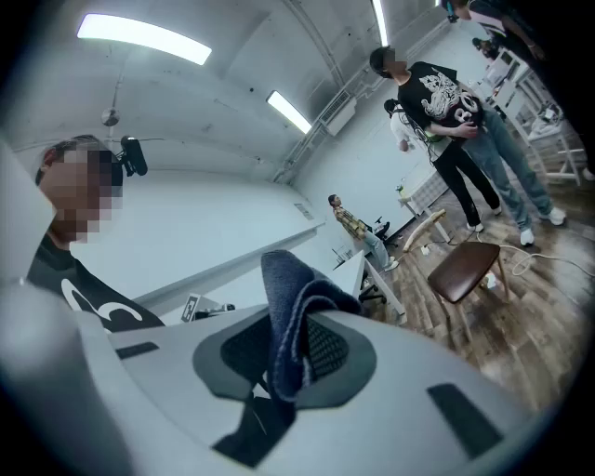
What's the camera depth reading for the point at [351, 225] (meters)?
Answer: 2.24 m.
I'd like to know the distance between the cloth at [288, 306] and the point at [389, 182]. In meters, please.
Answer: 3.80 m.
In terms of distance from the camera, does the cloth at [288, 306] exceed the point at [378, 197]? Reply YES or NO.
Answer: NO.
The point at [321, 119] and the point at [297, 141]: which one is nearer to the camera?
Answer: The point at [321, 119].
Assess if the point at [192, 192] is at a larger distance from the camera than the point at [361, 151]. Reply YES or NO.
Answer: NO.
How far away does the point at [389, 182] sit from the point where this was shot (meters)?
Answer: 2.77 m.
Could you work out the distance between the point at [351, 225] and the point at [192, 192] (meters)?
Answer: 2.40 m.
